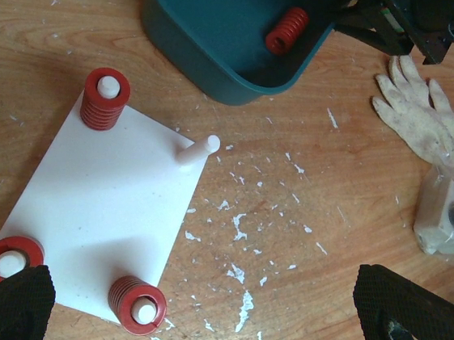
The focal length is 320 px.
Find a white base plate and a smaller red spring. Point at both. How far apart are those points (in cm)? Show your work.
White base plate: at (103, 202), depth ≈ 24.5 cm
Smaller red spring: at (282, 38), depth ≈ 34.6 cm
Difference across the image ≈ 23.7 cm
Depth difference = 34.6 − 24.5 = 10.1 cm
Straight-line distance = √(difference across the image² + depth difference²) = √(23.7² + 10.1²) = 25.8 cm
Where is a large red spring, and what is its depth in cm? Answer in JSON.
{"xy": [129, 290], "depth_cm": 19.3}
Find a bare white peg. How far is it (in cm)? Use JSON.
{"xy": [208, 145], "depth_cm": 22.6}
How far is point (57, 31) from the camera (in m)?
0.269
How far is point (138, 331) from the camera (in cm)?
18.8
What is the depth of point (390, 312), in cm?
7.7
